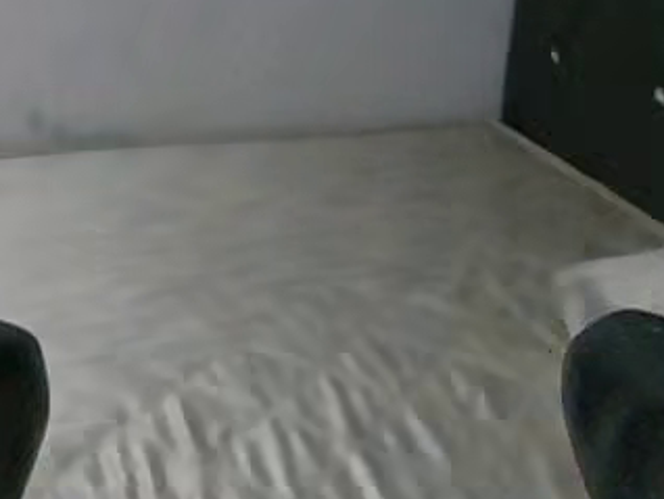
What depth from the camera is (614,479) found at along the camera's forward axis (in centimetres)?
9.1

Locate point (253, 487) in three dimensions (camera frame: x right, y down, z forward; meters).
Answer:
(-0.066, 0.199, 0.694)

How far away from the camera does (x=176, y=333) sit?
901 mm

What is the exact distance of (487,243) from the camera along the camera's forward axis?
3.758ft

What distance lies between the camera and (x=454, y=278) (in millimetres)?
1048

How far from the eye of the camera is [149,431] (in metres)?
0.752

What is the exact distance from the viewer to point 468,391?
83.7 centimetres

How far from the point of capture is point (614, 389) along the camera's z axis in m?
0.091

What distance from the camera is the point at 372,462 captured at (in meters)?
0.732

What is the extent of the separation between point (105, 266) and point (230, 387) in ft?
0.988

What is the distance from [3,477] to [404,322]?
2.858ft

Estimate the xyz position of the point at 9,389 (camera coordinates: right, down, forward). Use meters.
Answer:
(-0.035, 0.015, 0.090)

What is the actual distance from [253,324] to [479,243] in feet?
1.193

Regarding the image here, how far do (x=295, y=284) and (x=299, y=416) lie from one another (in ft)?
0.834

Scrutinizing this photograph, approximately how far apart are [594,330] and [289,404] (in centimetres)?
71.6

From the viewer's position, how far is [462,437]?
771mm

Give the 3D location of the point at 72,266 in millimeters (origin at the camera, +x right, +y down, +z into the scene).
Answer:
(-321, 21, 1028)

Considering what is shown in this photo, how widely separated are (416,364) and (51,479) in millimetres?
381
